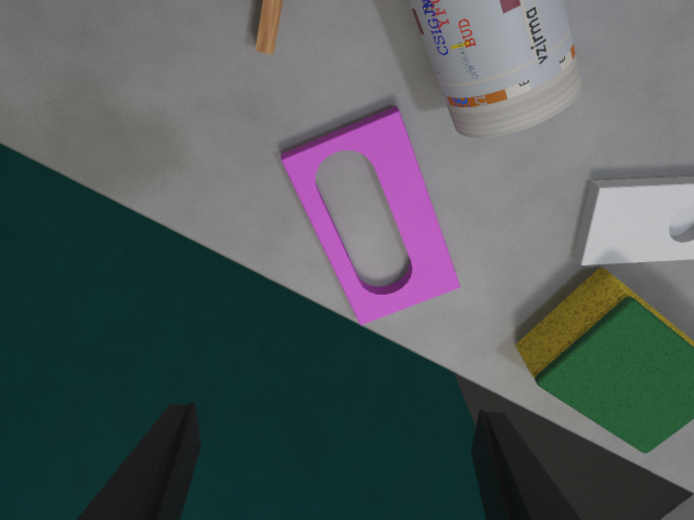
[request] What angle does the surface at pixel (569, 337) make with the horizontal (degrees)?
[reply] 87
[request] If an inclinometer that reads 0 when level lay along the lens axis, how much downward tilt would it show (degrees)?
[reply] 59
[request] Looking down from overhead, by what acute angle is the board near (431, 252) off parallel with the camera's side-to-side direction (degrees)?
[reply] 69
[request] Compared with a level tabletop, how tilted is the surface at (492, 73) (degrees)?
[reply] 25
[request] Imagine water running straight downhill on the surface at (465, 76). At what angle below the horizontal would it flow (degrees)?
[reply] 47
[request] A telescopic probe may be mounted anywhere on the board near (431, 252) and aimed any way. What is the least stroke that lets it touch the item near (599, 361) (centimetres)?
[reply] 6.5
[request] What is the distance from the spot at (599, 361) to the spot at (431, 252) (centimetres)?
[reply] 11.9
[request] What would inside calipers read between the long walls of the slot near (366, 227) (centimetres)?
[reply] 3.1
